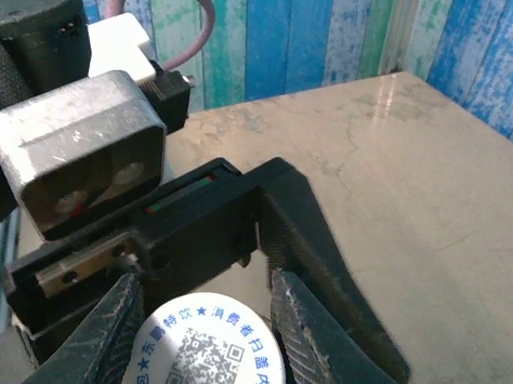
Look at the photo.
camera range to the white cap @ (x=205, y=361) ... 7.6 cm.
